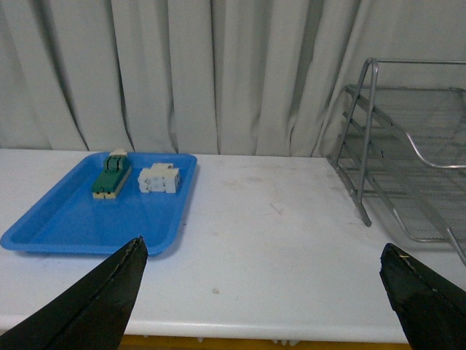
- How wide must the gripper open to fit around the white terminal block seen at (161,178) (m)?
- 0.082m
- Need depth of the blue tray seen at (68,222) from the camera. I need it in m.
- 0.520m
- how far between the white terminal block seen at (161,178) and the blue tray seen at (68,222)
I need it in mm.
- 185mm
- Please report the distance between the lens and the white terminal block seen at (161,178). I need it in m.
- 0.591m
